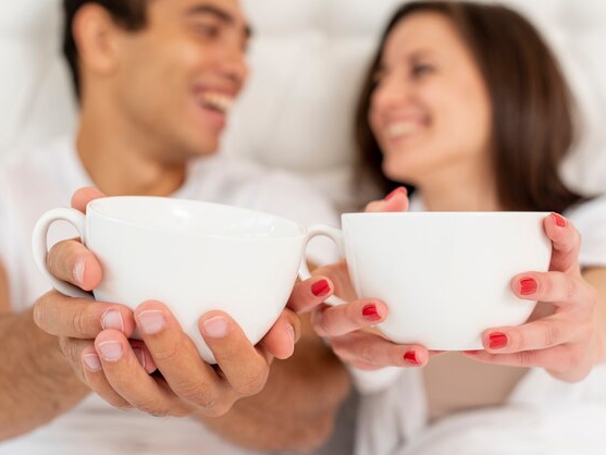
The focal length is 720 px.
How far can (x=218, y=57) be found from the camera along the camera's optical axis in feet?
3.90

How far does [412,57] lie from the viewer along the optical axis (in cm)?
116

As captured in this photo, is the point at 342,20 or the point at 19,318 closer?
the point at 19,318

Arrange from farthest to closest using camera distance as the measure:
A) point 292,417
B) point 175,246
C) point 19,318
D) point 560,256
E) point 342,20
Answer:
point 342,20
point 292,417
point 19,318
point 560,256
point 175,246

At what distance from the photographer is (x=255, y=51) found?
4.45 feet

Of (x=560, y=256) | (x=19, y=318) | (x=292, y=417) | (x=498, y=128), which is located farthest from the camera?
(x=498, y=128)

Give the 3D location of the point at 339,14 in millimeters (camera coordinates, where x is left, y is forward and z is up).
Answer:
(-70, 1361, 401)

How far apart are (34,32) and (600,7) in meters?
1.03

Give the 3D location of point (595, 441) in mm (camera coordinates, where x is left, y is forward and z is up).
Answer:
(-359, 886, -262)

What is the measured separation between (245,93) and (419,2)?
0.35 metres

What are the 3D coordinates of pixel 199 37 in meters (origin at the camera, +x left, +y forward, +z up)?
(0.17, 1.19, 0.31)

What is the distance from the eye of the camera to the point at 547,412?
3.10ft

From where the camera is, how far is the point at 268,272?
0.49 meters

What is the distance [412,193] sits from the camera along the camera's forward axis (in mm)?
1273

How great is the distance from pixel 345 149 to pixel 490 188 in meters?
0.30

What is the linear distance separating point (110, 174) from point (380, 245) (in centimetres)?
77

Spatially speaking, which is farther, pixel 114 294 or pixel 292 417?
pixel 292 417

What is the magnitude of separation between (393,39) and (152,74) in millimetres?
401

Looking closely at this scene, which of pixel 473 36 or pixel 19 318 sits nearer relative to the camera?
pixel 19 318

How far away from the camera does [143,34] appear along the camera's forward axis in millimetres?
1195

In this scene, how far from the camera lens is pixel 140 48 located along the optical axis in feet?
3.91

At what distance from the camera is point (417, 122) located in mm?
1124

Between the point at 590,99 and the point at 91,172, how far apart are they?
887mm
